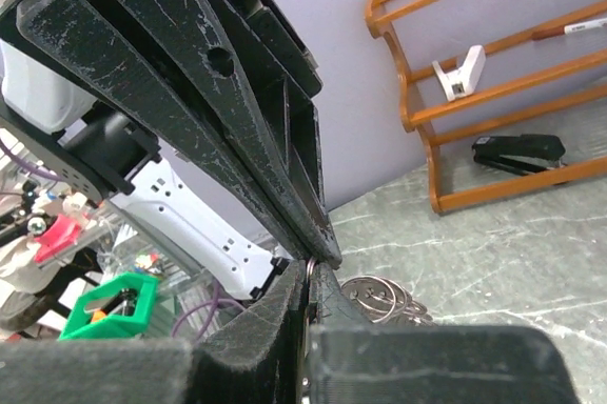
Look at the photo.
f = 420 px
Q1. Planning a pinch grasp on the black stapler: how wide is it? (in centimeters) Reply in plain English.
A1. roughly 5.9 centimetres

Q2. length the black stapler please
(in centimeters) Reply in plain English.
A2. About 14.0 centimetres, I think.

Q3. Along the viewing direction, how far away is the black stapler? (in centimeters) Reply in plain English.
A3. I'd say 64.9 centimetres.

